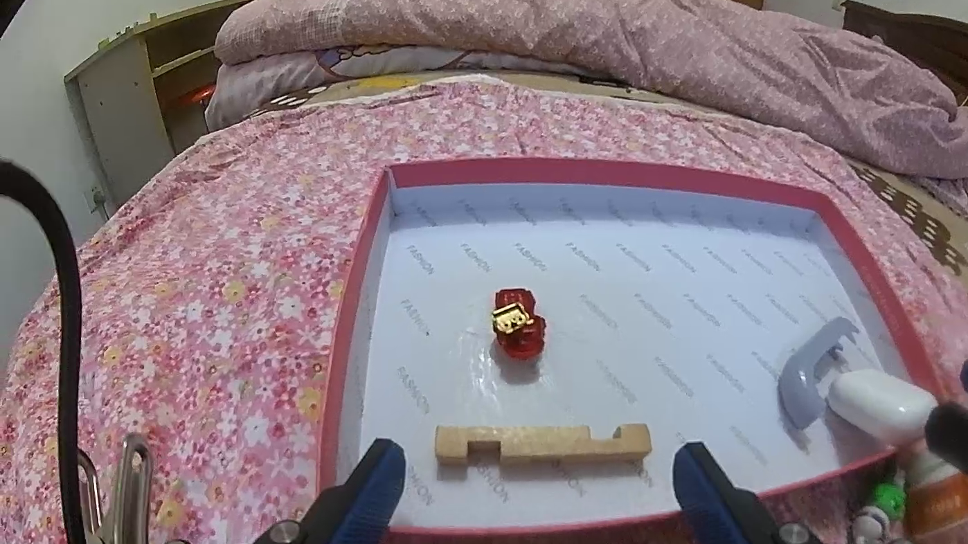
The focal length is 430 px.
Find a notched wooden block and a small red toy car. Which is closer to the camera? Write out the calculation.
Notched wooden block: at (544, 446), depth ≈ 14.2 cm
Small red toy car: at (518, 331), depth ≈ 16.4 cm
Compare the depths: 14.2 < 16.4
Closer: notched wooden block
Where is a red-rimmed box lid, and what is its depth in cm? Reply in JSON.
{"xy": [361, 304], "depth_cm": 16.4}
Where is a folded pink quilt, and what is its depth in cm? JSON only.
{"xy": [589, 27], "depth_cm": 51.3}
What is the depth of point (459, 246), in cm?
20.8
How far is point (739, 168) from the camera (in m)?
0.343
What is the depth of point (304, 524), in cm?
7.4
